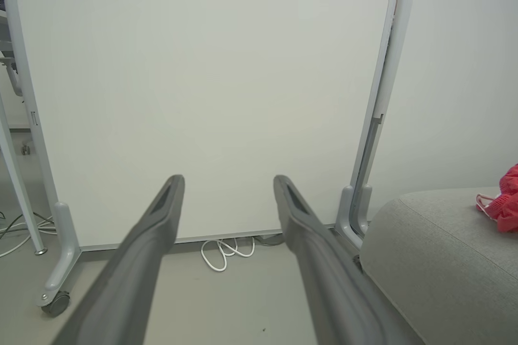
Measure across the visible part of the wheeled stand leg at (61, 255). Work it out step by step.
Real size ≈ 27.3 cm
Edge pixels: (50, 315), (70, 214)
Size in pixels = √((70 - 50)² + (315 - 214)²) = 103 px
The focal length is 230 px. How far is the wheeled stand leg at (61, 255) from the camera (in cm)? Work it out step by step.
Depth = focal length · real size / size in pixels = 230 · 27.3 / 103 = 61.0 cm
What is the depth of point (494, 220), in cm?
43.3
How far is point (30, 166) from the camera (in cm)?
154.6
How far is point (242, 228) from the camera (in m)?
0.834
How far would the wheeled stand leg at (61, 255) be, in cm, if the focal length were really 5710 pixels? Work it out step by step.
Depth = focal length · real size / size in pixels = 5710 · 27.3 / 103 = 1513.4 cm
